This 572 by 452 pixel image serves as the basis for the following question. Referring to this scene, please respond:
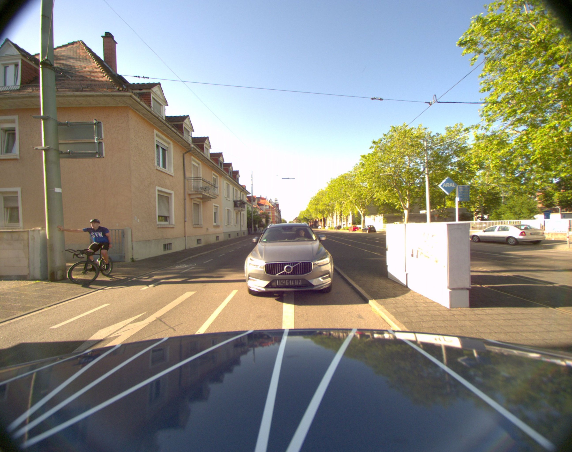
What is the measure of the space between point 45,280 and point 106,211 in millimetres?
4157

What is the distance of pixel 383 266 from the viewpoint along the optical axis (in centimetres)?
730

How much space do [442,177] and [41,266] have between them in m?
38.9

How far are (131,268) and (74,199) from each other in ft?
14.2

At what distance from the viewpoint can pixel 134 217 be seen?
31.0 ft

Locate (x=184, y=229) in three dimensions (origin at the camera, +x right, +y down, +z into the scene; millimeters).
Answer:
(-7136, 81, 13947)

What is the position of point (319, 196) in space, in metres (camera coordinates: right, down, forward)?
(12.42, -12.16, 76.49)

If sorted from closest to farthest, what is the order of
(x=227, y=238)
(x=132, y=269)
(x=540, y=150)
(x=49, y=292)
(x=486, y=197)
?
(x=49, y=292) < (x=132, y=269) < (x=540, y=150) < (x=227, y=238) < (x=486, y=197)

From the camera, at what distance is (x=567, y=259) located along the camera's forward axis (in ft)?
27.0

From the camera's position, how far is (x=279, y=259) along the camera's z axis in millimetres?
4173

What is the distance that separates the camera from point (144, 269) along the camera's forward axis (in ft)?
28.2

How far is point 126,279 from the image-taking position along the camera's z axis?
6.99 m

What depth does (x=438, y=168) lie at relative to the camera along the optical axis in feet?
94.7

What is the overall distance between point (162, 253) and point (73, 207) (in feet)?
13.9

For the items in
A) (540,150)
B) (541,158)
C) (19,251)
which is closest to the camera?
(19,251)

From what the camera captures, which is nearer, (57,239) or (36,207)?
(57,239)

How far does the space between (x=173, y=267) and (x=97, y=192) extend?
4946 millimetres

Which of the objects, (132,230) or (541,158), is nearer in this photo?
(132,230)

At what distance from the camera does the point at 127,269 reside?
8324 mm

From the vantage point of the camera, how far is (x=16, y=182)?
9.21 metres

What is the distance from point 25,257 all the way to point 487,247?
21672mm

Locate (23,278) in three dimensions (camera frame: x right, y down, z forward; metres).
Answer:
(-7.60, 1.44, 5.80)

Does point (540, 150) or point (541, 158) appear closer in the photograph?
point (540, 150)
